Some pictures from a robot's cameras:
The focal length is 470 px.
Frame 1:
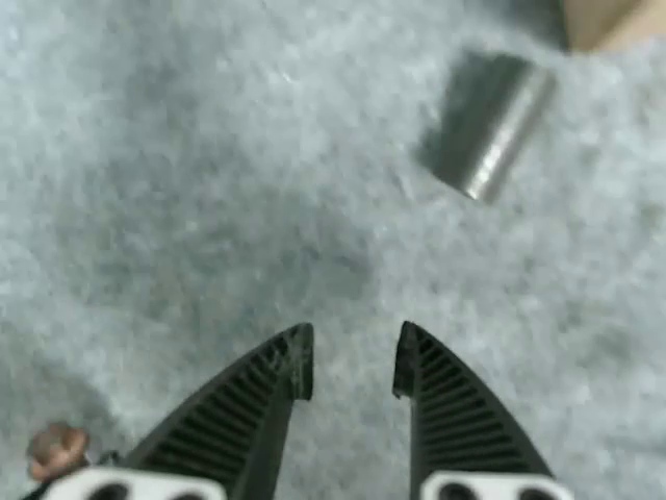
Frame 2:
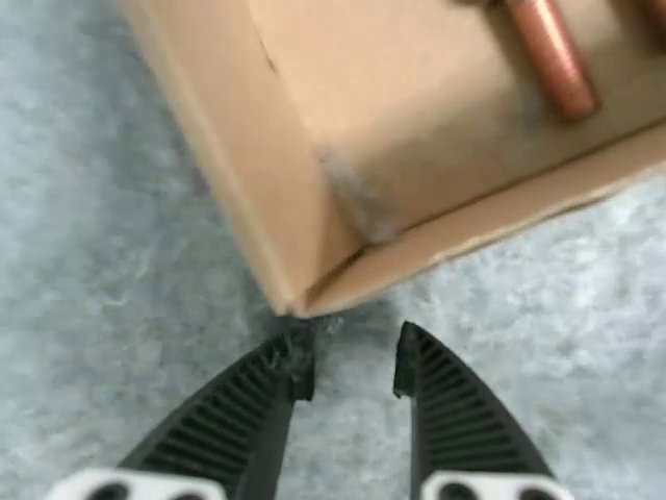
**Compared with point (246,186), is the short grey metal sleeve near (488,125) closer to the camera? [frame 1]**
yes

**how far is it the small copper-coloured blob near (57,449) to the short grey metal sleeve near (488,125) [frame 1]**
6.7 in

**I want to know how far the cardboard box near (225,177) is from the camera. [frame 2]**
3.2 in

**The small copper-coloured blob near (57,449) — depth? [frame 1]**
6.2 in

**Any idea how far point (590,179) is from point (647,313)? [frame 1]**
1.5 in

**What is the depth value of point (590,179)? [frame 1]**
4.9 in

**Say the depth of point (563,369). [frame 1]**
5.2 in

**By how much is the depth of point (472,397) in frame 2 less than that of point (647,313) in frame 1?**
1.1 in

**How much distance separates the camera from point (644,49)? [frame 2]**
4.0 in

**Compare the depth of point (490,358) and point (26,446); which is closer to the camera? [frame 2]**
point (490,358)

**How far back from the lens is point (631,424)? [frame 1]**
5.1 in

